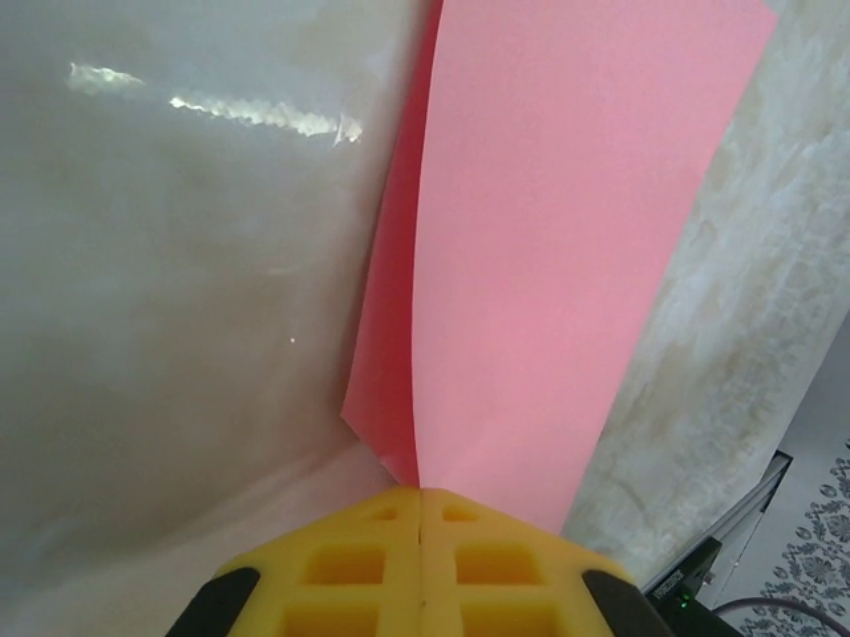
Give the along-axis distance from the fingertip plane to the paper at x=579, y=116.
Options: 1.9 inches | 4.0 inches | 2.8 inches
1.9 inches

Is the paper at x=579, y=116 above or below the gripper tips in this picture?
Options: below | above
above

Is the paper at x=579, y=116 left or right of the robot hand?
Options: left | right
right

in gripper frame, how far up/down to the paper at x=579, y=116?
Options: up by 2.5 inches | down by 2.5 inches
up by 2.5 inches

